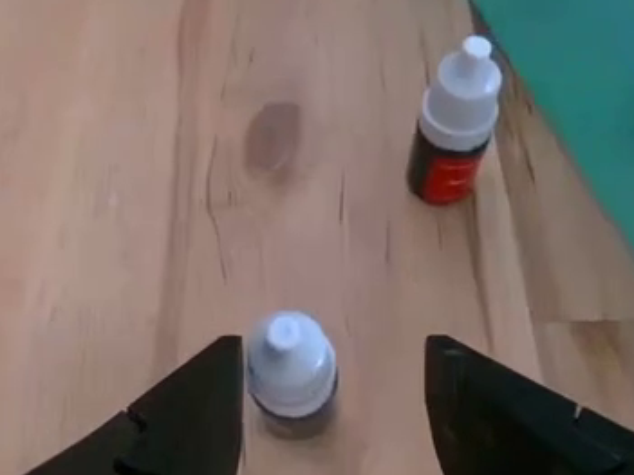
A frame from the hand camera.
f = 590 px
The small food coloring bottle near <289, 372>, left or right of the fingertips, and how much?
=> 0.010 m left
